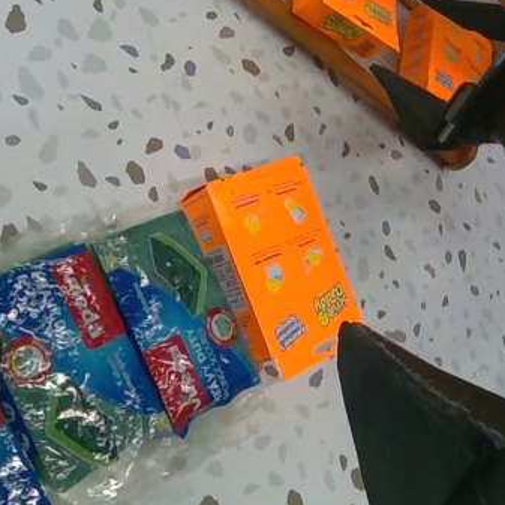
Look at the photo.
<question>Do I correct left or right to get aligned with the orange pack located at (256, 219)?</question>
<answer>right</answer>
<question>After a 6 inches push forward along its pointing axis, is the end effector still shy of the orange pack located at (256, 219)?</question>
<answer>yep</answer>
